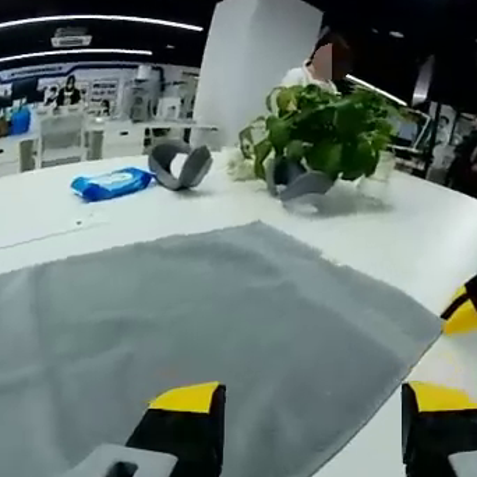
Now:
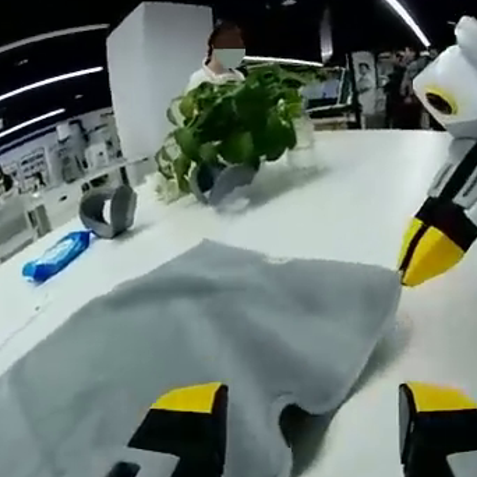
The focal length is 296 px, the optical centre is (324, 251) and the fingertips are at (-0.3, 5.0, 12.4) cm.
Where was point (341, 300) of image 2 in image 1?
[384, 321]
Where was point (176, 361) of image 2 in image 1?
[218, 326]
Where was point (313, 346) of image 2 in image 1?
[352, 356]
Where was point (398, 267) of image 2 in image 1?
[439, 314]
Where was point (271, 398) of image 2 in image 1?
[304, 390]
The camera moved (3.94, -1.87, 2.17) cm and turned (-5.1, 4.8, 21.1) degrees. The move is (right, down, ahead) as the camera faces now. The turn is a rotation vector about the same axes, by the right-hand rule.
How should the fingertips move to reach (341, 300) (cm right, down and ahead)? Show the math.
In image 1: (384, 321)
Lens distortion: too large to triangulate
Estimated depth ≈ 25.8 cm
Right of the camera = (x − centre x) × depth / focal length = (341 − 324) × 25.8 / 296 = 1.5 cm
Down from the camera = (y − centre y) × depth / focal length = (300 − 251) × 25.8 / 296 = 4.3 cm
Offset = (right, down, depth) − fingertips = (1.5, 4.3, 25.8) − (-0.3, 5.0, 12.4) = (1.8, -0.7, 13.4) cm
Between the fingers? no
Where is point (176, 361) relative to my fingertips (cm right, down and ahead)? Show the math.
In image 1: (218, 326)
Lens distortion: too large to triangulate
Estimated depth ≈ 22.1 cm
Right of the camera ≈ -12.8 cm
Down from the camera ≈ 9.6 cm
Offset = (right, down, depth) − fingertips = (-12.8, 9.6, 22.1) − (-0.3, 5.0, 12.4) = (-12.5, 4.6, 9.7) cm
Between the fingers? no
